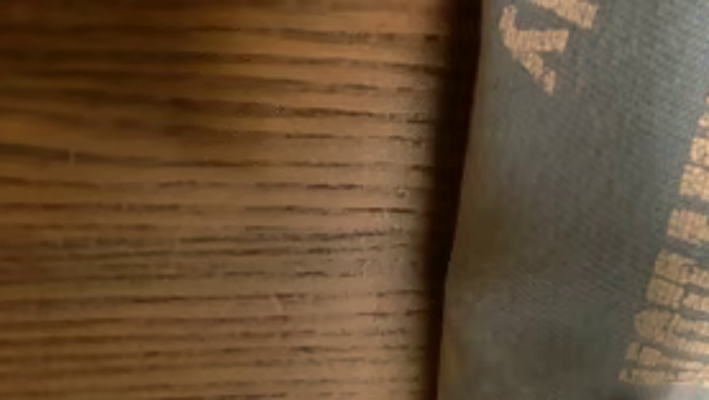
Pixel <75, 88> has a depth from the camera of 10.9 cm.
Pixel <106, 114> lies at roughly 11.1 cm from the camera.
Between pixel <70, 62> and pixel <75, 88>, the distance is 0.3 cm.
In camera coordinates, pixel <413, 232> has a depth of 12.3 cm.
The camera sees pixel <313, 257> at a depth of 12.5 cm.
